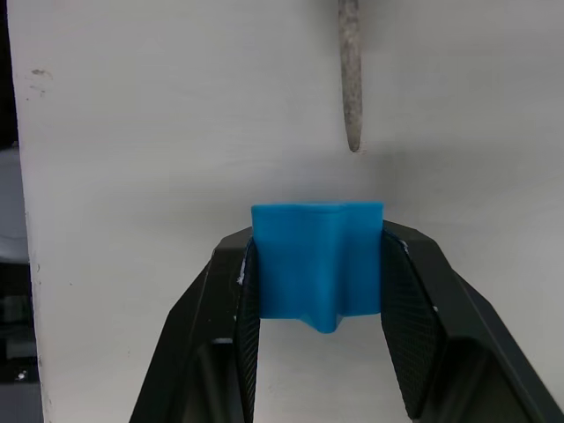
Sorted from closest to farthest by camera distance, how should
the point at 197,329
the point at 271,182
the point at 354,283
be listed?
the point at 197,329 < the point at 354,283 < the point at 271,182

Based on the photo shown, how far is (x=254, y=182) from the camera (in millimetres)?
107

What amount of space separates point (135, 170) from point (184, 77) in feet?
0.111

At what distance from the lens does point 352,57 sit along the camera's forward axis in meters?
0.101

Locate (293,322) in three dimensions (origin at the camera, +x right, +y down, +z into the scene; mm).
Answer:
(3, 31, 94)

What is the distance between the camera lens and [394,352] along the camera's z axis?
7.7 cm

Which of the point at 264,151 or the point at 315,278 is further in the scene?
the point at 264,151

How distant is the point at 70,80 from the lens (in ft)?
0.372

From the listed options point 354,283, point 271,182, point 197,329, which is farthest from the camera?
point 271,182

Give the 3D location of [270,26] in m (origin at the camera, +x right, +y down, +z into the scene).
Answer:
(-0.003, -0.056, 0.105)

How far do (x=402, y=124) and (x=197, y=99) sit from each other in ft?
0.207

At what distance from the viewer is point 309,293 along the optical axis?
81 mm

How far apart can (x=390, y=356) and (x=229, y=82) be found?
91 mm

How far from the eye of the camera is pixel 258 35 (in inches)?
4.16

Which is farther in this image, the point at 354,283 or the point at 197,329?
the point at 354,283

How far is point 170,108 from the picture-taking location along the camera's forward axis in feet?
0.360

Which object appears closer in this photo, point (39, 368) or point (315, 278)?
point (315, 278)

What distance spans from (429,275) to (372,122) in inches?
2.06

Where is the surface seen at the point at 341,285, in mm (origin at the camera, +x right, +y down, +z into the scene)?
(14, 18, 82)

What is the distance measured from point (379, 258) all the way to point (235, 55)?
0.074 meters

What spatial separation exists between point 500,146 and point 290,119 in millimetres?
62

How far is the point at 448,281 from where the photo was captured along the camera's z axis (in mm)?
65

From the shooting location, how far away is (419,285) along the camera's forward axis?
0.211 ft
